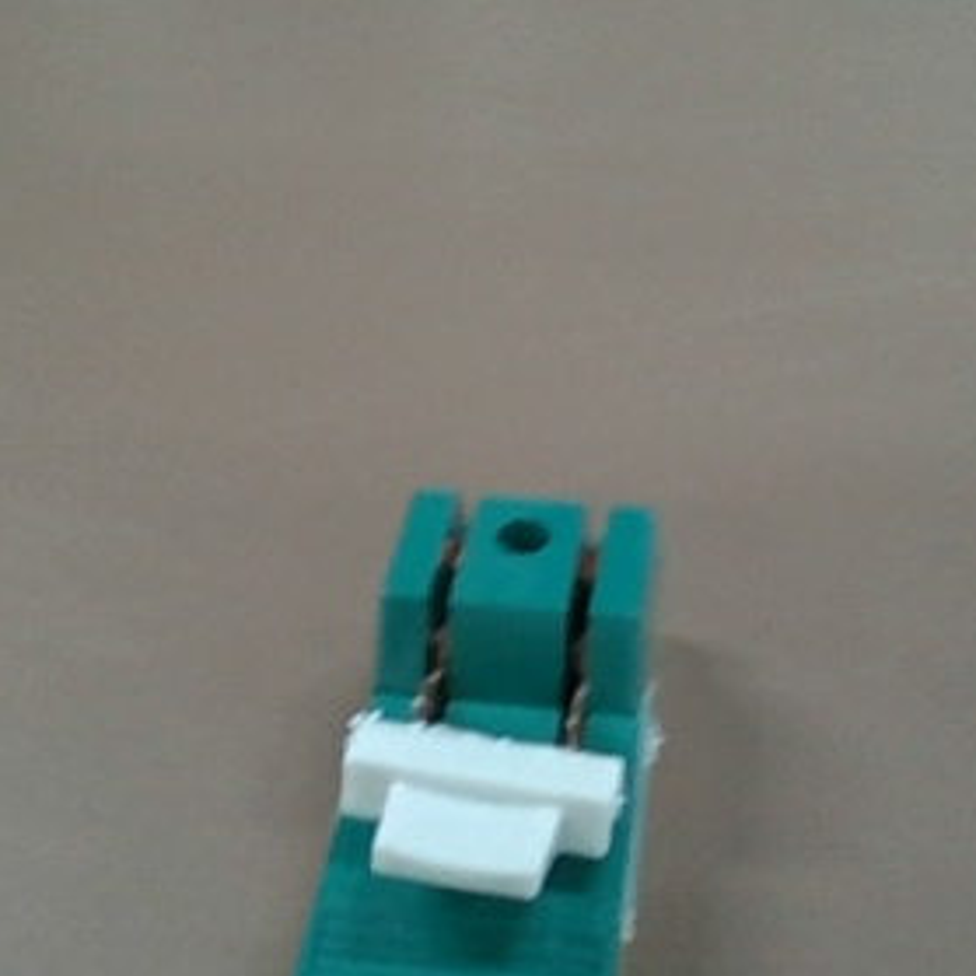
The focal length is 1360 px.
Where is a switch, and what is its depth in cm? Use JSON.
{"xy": [467, 918], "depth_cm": 18.6}
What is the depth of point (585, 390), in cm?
33.3
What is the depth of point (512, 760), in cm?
18.5
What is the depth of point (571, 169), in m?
0.42
